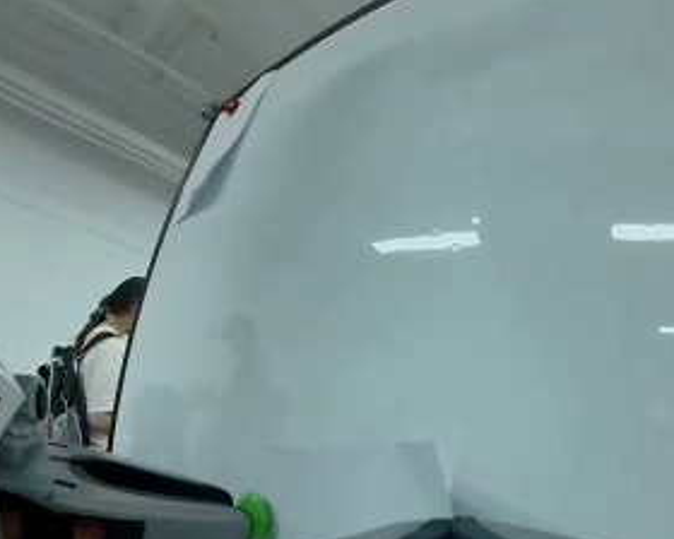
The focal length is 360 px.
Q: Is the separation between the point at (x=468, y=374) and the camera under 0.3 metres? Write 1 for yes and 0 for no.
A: 1
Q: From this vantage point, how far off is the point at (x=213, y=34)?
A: about 2782 millimetres
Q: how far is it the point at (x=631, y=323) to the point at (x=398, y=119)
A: about 197 millimetres
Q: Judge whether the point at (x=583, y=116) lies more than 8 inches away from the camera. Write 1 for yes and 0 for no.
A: 0
